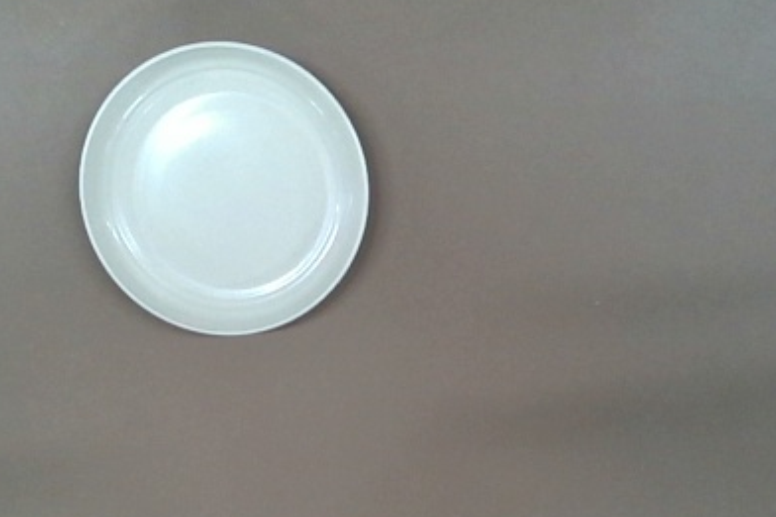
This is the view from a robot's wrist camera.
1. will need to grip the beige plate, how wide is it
Just about 20.0 centimetres.
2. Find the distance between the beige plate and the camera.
Roughly 54.7 centimetres.
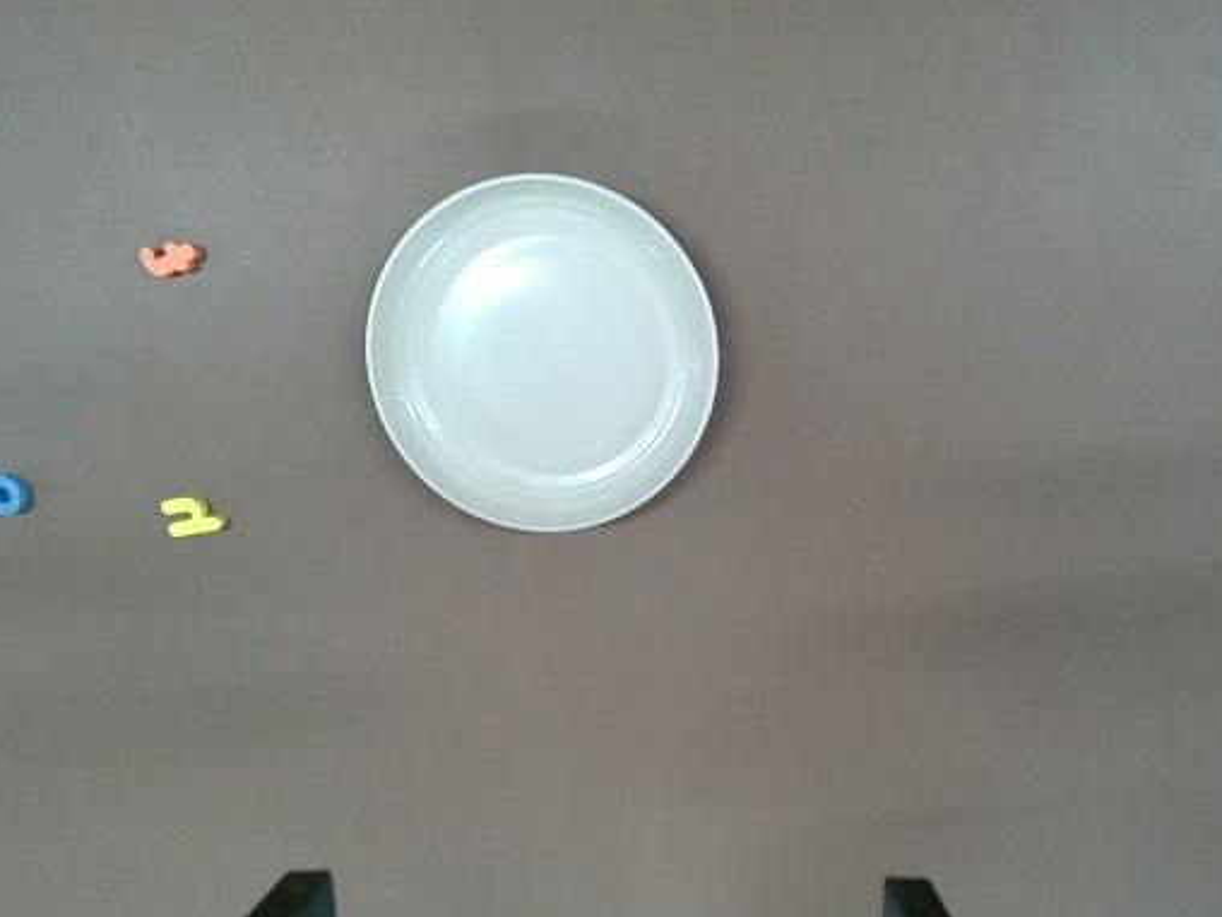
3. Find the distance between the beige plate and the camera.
Roughly 54.5 centimetres.
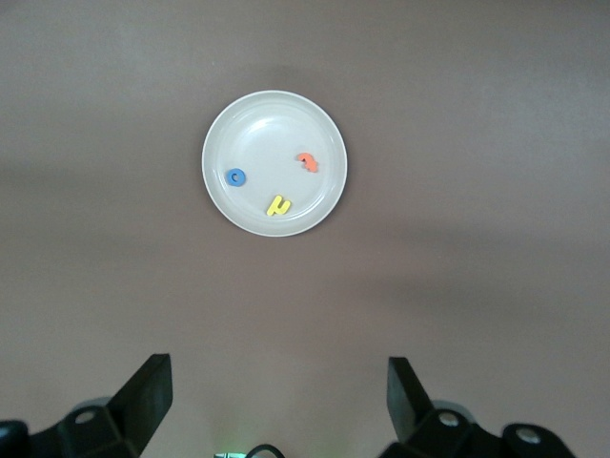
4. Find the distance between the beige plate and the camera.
Roughly 51.2 centimetres.
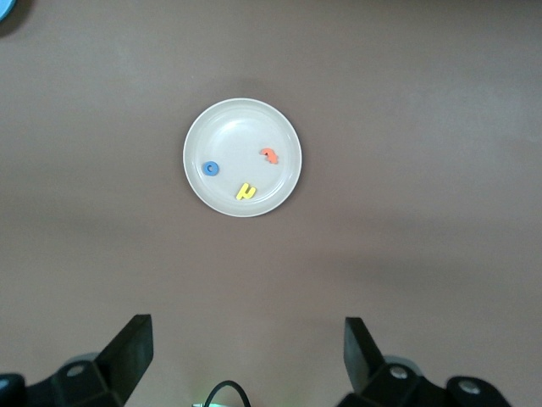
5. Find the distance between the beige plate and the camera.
Roughly 56.1 centimetres.
